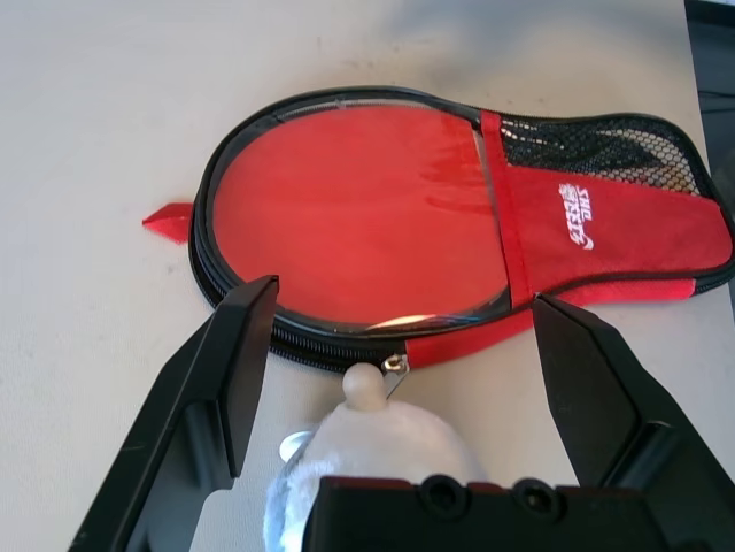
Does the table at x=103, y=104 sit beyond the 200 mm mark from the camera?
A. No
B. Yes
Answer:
B.
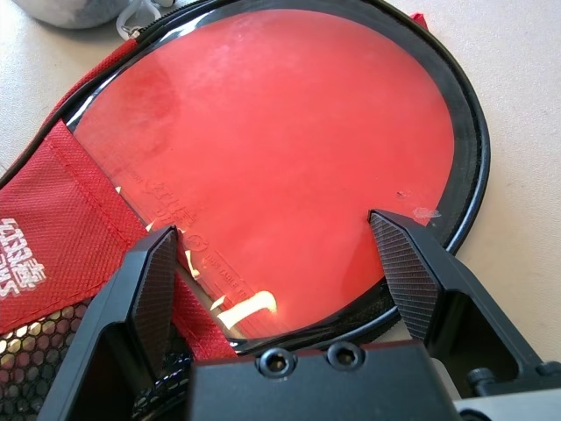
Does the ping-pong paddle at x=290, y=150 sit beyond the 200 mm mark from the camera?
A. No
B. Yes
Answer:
A.
